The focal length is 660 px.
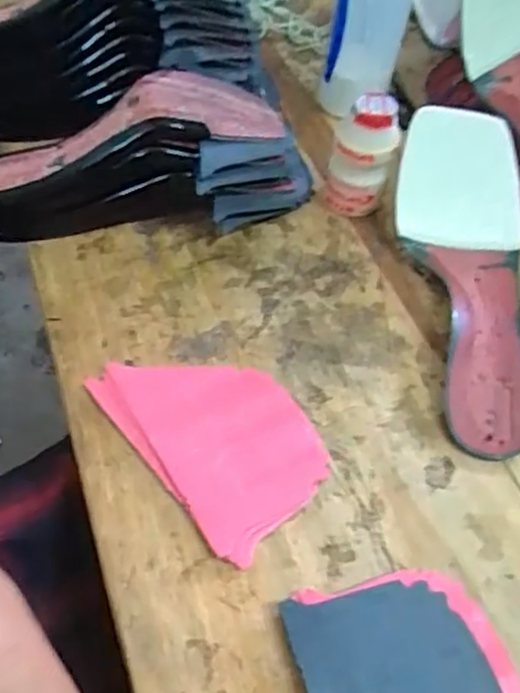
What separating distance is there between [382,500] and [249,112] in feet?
0.951

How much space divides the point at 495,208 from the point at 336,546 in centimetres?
27.4

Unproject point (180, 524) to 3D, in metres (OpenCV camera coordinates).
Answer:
(-0.044, 0.098, 0.357)

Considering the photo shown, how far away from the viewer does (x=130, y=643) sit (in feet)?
1.053

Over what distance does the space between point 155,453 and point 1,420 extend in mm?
821

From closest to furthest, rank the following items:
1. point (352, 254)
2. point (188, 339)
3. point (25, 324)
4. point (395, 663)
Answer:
point (395, 663)
point (188, 339)
point (352, 254)
point (25, 324)

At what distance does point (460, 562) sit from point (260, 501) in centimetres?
11.4

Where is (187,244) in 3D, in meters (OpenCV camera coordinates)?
(-0.054, -0.074, 0.481)

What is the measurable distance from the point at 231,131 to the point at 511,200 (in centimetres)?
20.5

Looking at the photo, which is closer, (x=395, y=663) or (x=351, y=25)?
(x=395, y=663)

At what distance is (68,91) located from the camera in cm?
50.3

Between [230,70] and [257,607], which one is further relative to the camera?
[230,70]

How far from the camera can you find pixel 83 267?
0.453 m

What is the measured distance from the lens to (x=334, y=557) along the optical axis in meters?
0.358

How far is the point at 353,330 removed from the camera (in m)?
0.455

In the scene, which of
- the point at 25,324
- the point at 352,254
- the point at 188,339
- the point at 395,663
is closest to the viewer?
the point at 395,663

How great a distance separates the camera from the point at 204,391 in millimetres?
396

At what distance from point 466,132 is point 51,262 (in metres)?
0.307

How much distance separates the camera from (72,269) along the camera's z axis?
450 millimetres

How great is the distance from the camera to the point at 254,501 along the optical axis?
36.2 centimetres

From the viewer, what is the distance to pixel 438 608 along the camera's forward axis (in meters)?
0.335

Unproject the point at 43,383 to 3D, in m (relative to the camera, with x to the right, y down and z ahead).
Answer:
(-0.386, 0.066, 1.149)

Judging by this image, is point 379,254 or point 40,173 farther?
point 379,254
